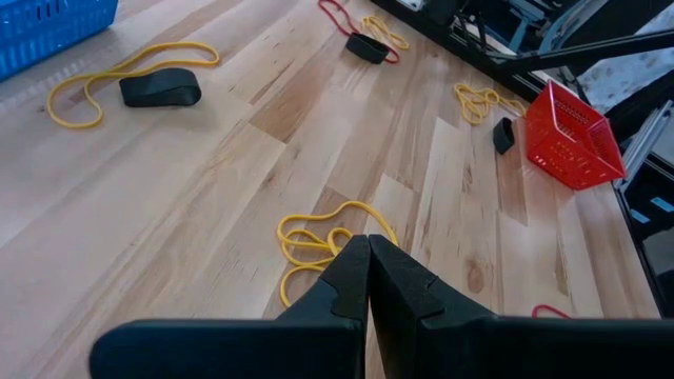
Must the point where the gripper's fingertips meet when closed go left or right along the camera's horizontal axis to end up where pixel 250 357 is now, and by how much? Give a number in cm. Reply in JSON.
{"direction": "left", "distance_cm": 1.9}

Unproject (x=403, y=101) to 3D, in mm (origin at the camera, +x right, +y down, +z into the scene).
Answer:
(78, -109, 410)

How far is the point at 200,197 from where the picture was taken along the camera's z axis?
0.231 meters

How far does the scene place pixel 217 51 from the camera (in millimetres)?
323

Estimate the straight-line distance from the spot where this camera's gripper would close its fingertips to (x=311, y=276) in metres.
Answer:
0.132

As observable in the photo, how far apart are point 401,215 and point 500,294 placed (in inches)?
4.34

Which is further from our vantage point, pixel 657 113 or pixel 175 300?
pixel 657 113

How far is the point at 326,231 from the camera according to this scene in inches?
10.19

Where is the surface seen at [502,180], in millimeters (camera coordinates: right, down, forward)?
(194, -14, 402)

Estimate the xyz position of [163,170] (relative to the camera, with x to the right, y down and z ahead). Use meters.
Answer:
(-0.120, -0.015, 0.232)

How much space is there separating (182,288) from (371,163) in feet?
0.636

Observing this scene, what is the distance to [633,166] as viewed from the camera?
524 mm

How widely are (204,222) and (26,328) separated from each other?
0.320 ft

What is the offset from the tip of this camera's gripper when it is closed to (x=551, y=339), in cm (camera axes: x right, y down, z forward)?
(1.2, -0.4, -7.4)

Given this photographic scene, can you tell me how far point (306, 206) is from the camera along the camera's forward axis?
0.866 feet

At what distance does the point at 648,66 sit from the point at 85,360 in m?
3.753

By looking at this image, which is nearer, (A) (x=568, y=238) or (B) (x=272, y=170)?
(B) (x=272, y=170)

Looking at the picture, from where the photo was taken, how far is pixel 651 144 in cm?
52.1

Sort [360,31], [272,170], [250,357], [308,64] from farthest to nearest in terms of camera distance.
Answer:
1. [360,31]
2. [308,64]
3. [272,170]
4. [250,357]

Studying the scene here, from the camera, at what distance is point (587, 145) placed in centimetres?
51.1

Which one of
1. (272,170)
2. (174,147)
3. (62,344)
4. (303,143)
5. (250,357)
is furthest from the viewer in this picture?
(303,143)

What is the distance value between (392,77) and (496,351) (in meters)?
0.431

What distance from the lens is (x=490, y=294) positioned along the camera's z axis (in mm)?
292

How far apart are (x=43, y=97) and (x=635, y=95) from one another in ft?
2.444

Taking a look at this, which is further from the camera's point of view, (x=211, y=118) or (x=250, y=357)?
(x=211, y=118)

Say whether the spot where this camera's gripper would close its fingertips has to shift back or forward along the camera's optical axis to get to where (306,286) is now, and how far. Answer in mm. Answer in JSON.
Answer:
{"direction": "forward", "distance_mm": 117}

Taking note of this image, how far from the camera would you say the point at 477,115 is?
1.538ft
